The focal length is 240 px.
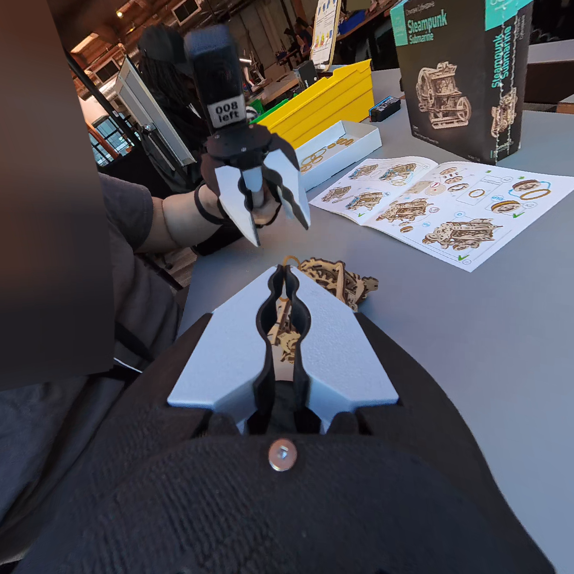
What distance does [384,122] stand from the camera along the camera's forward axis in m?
0.534

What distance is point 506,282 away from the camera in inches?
7.69

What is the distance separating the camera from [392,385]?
0.224 feet

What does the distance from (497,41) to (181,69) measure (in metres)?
1.350

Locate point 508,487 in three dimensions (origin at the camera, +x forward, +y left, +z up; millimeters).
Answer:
(128, -118, -106)

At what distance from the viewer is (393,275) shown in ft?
0.832

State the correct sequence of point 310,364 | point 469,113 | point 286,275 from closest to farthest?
point 310,364 < point 286,275 < point 469,113

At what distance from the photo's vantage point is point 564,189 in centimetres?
22.5

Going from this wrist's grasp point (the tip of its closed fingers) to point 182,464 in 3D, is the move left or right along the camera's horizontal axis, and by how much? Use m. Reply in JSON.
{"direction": "left", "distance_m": 0.020}

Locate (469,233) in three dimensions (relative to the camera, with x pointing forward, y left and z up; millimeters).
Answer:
(242, -183, 54)

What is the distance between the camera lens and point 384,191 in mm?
347

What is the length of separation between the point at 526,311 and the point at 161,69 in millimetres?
1493

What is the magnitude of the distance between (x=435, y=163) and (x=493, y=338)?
0.276m

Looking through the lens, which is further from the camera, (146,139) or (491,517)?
(146,139)

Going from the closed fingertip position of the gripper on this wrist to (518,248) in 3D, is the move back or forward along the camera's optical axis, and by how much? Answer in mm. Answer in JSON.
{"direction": "forward", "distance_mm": 56}

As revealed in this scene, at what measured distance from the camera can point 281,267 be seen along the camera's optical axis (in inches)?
5.27

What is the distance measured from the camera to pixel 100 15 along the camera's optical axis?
3.941 meters

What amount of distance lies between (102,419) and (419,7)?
1.867 feet

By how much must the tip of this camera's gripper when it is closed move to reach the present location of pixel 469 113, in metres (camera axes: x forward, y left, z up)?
(0.123, -0.210, 0.186)

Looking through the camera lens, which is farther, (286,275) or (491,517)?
(286,275)

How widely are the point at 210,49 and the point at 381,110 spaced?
471 mm

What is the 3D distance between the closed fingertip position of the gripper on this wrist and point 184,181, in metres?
1.041

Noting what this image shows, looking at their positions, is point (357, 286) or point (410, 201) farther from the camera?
point (410, 201)

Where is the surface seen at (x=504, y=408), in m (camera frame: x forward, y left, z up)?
(0.148, -0.134, -0.075)

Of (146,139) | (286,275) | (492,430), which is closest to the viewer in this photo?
(286,275)

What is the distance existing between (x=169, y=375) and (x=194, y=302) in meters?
0.366

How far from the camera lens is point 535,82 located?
0.360m
